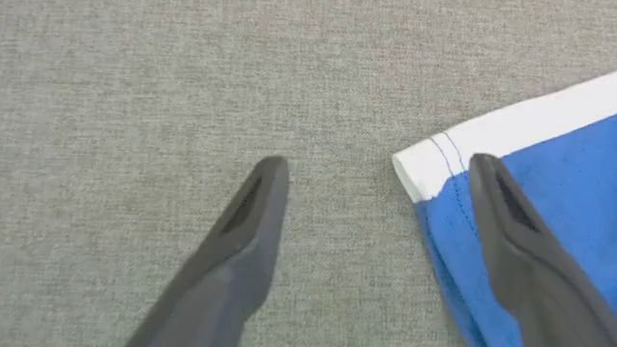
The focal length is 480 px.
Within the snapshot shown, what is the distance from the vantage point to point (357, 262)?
0.155 metres

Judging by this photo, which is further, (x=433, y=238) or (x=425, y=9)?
(x=425, y=9)

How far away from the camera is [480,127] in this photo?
15.6 cm

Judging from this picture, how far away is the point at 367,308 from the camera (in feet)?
0.501

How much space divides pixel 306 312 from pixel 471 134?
7.9cm

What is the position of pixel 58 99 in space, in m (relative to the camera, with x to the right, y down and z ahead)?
(-0.083, -0.025, 0.165)

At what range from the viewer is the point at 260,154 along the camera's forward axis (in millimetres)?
161

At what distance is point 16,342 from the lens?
0.152 m

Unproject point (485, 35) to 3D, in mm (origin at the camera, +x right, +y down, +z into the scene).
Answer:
(66, -52, 169)

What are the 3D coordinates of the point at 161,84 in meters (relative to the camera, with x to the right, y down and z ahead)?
(-0.050, -0.031, 0.166)

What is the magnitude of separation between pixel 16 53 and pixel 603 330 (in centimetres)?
18.7

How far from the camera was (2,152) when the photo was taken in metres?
0.163

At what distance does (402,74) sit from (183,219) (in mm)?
89

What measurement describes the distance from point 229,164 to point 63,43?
0.073 meters

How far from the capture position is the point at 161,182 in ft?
0.523

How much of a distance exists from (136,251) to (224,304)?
0.088m

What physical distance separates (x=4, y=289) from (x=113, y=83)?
0.072 metres

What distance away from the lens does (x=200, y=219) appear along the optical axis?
6.18 inches

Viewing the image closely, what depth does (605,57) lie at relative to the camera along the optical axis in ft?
0.550
